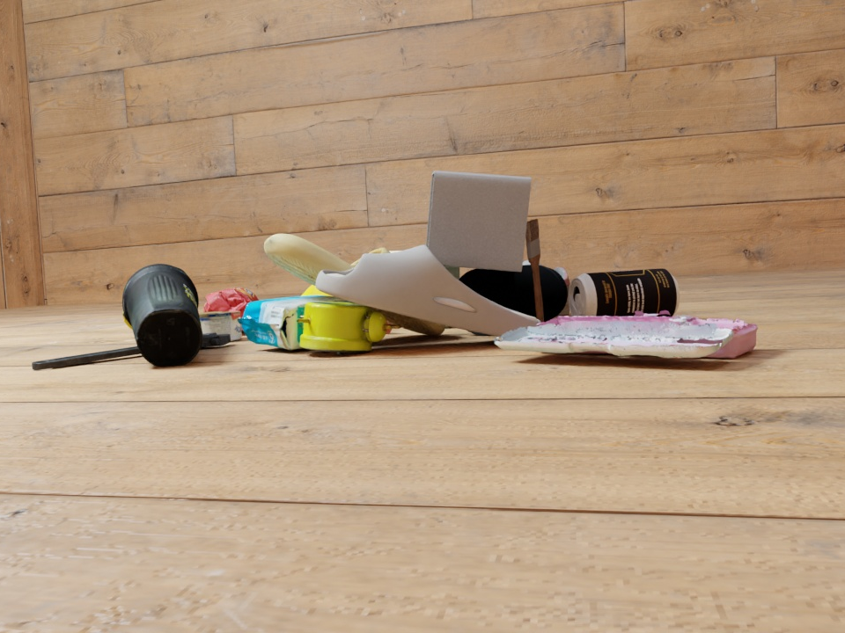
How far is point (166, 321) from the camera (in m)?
0.920
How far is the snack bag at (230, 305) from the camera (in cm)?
131.5
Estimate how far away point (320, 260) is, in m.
0.975
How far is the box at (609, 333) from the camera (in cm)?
74.8
